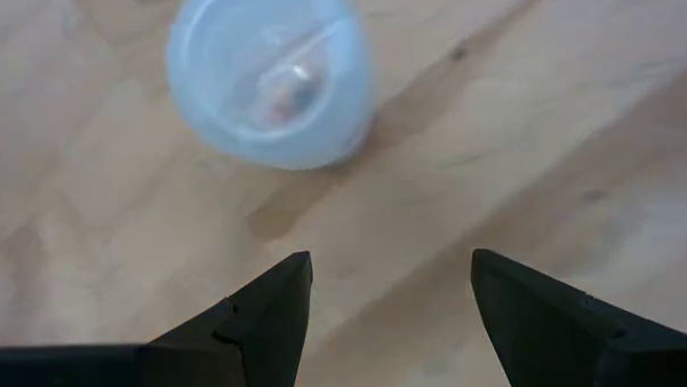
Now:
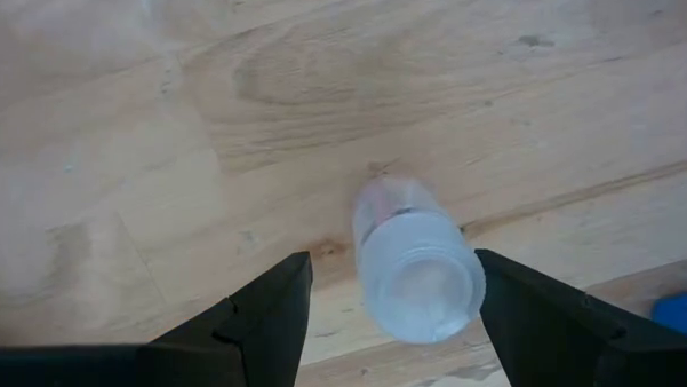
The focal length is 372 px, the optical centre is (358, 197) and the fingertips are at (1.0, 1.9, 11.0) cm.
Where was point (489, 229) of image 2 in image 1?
[499, 37]
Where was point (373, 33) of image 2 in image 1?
out of view
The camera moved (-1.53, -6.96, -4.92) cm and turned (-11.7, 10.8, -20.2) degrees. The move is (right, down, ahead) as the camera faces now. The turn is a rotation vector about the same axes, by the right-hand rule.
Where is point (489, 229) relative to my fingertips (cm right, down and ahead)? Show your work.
Same point in image 1: (499, 37)
Lens distortion: small
Corrected for the turn = (499, 37) rotated by (11.7, -10.8, 20.2) degrees = (494, 5)
Parallax in y = 5 − 229 = -224 px
Pixels from centre = 5 − 197 = -192 px
Depth = (focal length × move down − pixels from centre × move ahead) ÷ parallax = (372 × (-6.96) − (-192) × (-4.92)) ÷ (-224) = (-2589.12 − 944.64) ÷ (-224) = -3533.76 ÷ (-224) = 15.8 cm
Right of the camera = (x − centre x) × depth ÷ focal length = (489 − 358) × 15.8 ÷ 372 = 5.6 cm
Down from the camera = (y − centre y) × depth ÷ focal length = (229 − 197) × 15.8 ÷ 372 = 1.4 cm
Offset = (right, down, depth) − fingertips = (5.6, 1.4, 15.8) − (1.0, 1.9, 11.0) = (4.6, -0.5, 4.8) cm
Between the fingers? no
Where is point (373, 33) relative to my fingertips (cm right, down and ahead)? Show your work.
Same point in image 1: out of view, so can't triangulate
Depth ≈ 13.1 cm
Right of the camera = (x − centre x) × depth ÷ focal length = (373 − 358) × 13.1 ÷ 372 = 0.5 cm
Down from the camera = (y − centre y) × depth ÷ focal length = (33 − 197) × 13.1 ÷ 372 = -5.8 cm
Offset = (right, down, depth) − fingertips = (0.5, -5.8, 13.1) − (1.0, 1.9, 11.0) = (-0.5, -7.7, 2.1) cm
Between the fingers? no
